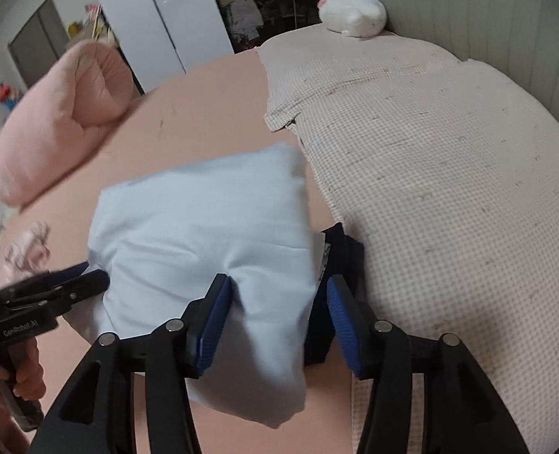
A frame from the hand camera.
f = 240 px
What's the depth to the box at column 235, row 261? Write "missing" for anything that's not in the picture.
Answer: missing
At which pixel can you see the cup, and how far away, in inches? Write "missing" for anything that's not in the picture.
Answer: missing
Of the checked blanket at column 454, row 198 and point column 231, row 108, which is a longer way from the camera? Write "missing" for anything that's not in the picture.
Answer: Point column 231, row 108.
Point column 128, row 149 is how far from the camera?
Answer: 19.2 inches.
